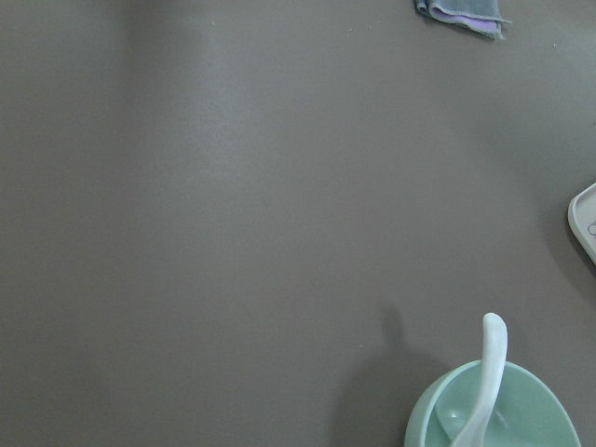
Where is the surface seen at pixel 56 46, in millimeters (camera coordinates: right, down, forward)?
(-194, -144, 346)

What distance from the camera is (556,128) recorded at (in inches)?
20.89

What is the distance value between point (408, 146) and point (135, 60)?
264 mm

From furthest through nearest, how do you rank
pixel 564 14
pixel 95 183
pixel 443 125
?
pixel 564 14
pixel 443 125
pixel 95 183

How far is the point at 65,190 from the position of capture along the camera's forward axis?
1.017 feet

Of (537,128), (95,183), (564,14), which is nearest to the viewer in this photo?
(95,183)

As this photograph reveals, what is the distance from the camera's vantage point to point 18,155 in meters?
0.31

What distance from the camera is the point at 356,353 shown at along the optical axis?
34.1cm

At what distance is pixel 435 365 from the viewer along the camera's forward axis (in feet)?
1.18

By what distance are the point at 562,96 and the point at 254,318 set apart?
1.646ft

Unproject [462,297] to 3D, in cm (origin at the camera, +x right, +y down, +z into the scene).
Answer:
(14.9, 6.5, 39.4)

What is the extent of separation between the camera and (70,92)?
33.6 centimetres

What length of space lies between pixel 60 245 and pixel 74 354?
0.243 ft

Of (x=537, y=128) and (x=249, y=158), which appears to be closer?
(x=249, y=158)

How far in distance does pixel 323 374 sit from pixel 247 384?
5.9 centimetres

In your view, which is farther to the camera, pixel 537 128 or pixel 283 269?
pixel 537 128

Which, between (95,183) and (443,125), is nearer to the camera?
(95,183)

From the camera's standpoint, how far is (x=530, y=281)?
1.407 feet

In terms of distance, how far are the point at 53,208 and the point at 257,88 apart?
0.656 feet

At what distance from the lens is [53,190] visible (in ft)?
1.01

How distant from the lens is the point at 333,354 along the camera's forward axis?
0.33 m

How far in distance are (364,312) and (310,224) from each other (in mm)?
85

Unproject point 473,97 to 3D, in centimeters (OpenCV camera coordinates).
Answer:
(20.1, -14.8, 49.6)
